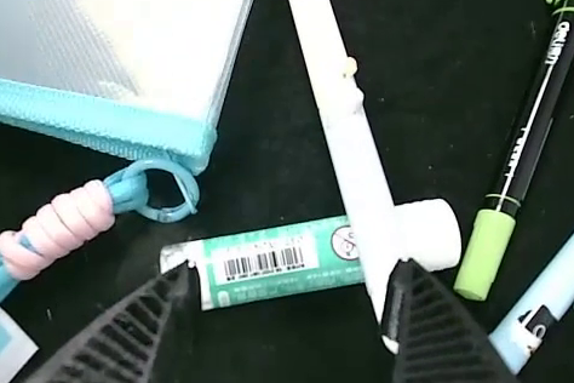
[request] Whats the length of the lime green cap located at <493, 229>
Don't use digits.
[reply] Twenty-five millimetres
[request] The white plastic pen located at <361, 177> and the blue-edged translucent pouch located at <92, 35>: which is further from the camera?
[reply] The blue-edged translucent pouch
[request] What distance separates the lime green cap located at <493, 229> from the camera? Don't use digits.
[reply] One hundred forty-nine millimetres
